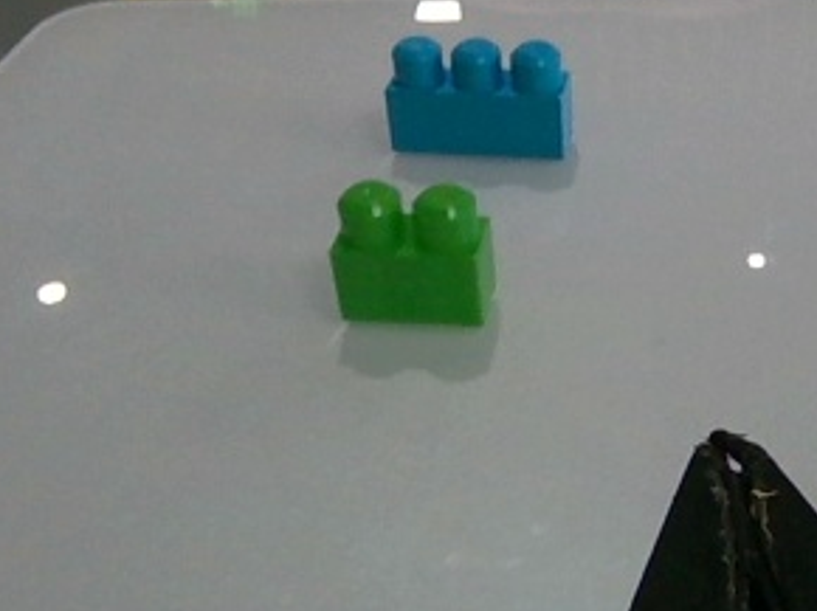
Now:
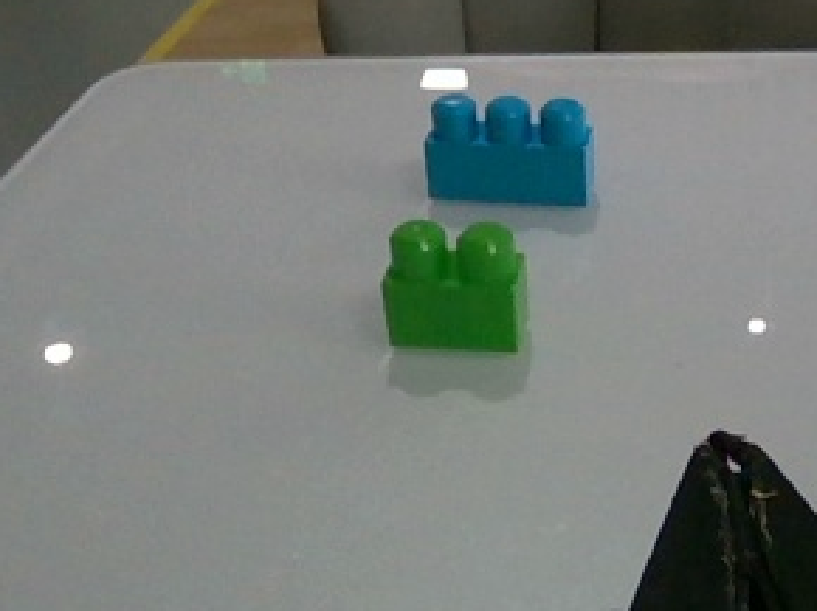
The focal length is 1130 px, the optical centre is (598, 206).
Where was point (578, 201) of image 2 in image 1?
[555, 154]
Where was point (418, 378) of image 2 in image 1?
[372, 356]
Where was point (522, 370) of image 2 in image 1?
[489, 345]
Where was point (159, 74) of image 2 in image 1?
[103, 15]
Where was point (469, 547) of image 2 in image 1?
[420, 553]
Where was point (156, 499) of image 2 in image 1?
[76, 497]
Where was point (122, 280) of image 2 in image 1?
[55, 244]
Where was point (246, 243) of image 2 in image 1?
[192, 202]
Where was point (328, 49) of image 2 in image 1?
out of view
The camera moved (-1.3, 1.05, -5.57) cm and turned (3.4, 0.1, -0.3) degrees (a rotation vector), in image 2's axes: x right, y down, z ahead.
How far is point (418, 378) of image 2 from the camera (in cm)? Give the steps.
Same point in image 1: (372, 356)
Lens distortion: small
With the camera's turn undone = (372, 356) rotated by (-3.4, -0.1, 0.3) degrees = (367, 424)
Disparity in x = 367 − 418 = -51 px
Pixels from centre = 367 − 598 = -231 px
Depth = (focal length × move right − pixels from centre × move ahead) / disparity = (1130 × (-1.3) − (-231) × (-5.57)) / (-51) = (-1469 − 1286.67) / (-51) = -2755.67 / (-51) = 54.0 cm
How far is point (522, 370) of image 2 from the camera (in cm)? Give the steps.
Same point in image 1: (489, 345)
Lens distortion: small
With the camera's turn undone = (489, 345) rotated by (-3.4, -0.1, 0.3) degrees = (485, 413)
Disparity in y = 413 − 370 = 43 px
Pixels from centre = 413 − 206 = 207 px
Depth = (focal length × move down − pixels from centre × move ahead) / disparity = (1130 × 1.05 − 207 × (-5.57)) / 43 = (1186.5 − (-1152.99)) / 43 = 2339.49 / 43 = 54.4 cm
